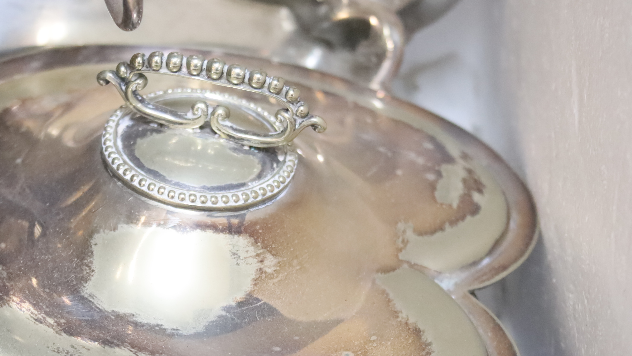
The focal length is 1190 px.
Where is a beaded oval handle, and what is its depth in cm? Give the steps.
Position in the image: (216, 114)
Opposite edges: (100, 72), (324, 123)
Size in the image = sqrt((324 - 100)^2 + (123 - 72)^2) = 230 px
Physical size ≈ 7.9 cm
Depth = focal length * physical size / size in the image = 1190 * 7.9 / 230 = 40.9 cm
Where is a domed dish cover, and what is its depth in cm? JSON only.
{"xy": [198, 280], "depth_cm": 38.3}
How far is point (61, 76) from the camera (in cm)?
48.3
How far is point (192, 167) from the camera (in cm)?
40.1
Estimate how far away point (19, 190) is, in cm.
40.7
